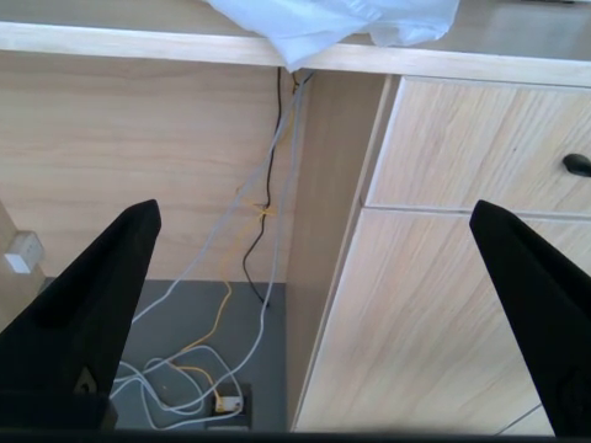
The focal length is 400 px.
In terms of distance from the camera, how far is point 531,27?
1.036 feet

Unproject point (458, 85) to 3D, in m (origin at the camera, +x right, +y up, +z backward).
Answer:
(0.111, 0.091, -0.283)

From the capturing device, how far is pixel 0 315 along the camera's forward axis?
1039mm

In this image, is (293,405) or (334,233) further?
(293,405)

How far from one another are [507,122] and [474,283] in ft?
0.697

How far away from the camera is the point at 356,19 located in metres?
0.214

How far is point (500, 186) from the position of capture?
354 millimetres

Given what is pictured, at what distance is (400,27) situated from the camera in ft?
0.759

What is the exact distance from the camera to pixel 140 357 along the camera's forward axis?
1.120 meters

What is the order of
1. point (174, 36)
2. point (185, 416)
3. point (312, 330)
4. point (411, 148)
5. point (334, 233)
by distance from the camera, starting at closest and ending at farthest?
1. point (174, 36)
2. point (411, 148)
3. point (334, 233)
4. point (312, 330)
5. point (185, 416)

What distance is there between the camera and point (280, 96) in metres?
0.841

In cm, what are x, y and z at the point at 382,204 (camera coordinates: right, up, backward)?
(7.8, 1.4, -36.7)

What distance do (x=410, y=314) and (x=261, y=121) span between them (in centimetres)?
53.9

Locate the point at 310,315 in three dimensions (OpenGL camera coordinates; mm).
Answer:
(26, -141, -622)

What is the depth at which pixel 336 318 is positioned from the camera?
0.511 metres

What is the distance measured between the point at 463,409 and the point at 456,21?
0.689m

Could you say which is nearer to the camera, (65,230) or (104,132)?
(104,132)

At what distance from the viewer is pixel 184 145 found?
0.928 meters

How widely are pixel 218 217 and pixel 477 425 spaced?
29.31 inches

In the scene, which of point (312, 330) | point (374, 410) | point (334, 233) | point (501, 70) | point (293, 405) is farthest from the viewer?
point (293, 405)

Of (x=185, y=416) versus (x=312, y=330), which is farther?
(x=185, y=416)

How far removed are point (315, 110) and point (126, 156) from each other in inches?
19.43

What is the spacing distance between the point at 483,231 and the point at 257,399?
1056 mm
